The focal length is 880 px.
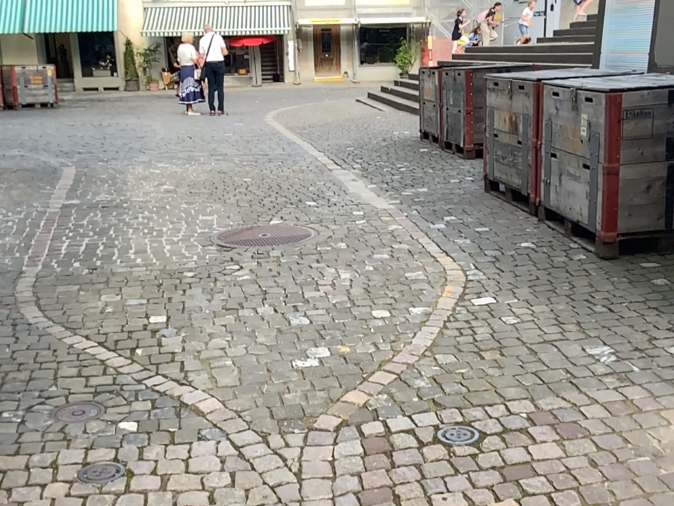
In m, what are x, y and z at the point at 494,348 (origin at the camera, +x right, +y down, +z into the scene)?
(0.68, 0.41, 3.78)

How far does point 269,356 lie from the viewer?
3817mm

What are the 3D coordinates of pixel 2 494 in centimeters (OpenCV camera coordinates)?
(-102, 73, 268)

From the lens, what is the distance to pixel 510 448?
9.49 ft

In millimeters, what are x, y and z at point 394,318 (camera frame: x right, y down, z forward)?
(275, 316, 4239)

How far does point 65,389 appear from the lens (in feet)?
11.4

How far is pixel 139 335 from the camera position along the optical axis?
407 centimetres

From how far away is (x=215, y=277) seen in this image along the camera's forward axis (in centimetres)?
493

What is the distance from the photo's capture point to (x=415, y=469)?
281cm

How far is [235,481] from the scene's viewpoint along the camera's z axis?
9.11ft

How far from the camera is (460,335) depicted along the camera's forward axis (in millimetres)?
3976

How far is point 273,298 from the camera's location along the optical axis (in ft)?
15.0
